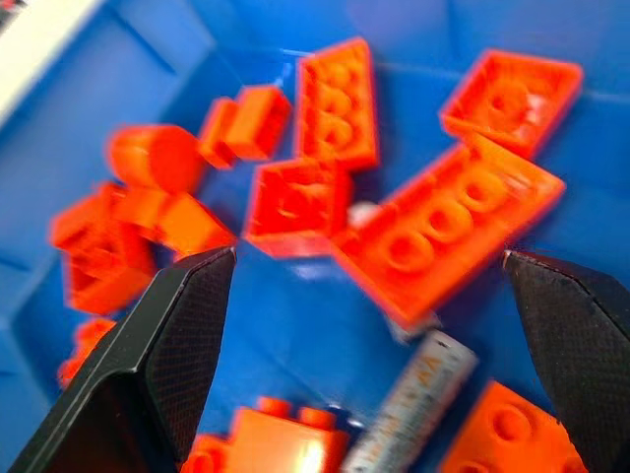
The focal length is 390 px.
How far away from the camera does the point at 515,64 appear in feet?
0.415

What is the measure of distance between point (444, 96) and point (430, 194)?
0.052 metres

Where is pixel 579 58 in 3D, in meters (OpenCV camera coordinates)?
(0.081, -0.054, 0.119)

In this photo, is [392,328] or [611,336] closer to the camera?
[611,336]

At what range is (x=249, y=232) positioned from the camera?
0.136 metres

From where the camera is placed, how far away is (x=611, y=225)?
0.106 m

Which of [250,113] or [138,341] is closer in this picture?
[138,341]

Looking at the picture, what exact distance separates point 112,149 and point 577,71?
18.3 cm

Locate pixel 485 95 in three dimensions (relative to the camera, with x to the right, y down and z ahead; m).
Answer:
(0.058, -0.046, 0.130)

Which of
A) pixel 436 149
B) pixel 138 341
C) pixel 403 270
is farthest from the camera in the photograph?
pixel 436 149

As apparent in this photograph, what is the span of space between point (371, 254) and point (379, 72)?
90 millimetres

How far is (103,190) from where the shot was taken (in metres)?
0.193

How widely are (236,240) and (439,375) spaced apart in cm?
9.6

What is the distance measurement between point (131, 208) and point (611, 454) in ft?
0.594

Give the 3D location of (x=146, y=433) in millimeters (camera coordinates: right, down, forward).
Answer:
(-27, 32, 62)

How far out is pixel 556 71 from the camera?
12.0 cm

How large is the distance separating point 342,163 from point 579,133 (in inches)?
2.98

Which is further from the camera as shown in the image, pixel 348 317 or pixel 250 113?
pixel 250 113

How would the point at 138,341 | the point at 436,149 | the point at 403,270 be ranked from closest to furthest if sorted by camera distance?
the point at 138,341 → the point at 403,270 → the point at 436,149

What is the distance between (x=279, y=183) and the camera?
0.476 feet

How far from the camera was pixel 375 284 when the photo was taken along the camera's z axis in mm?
110

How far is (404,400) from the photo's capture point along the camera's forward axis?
0.330ft

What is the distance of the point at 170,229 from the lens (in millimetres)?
163
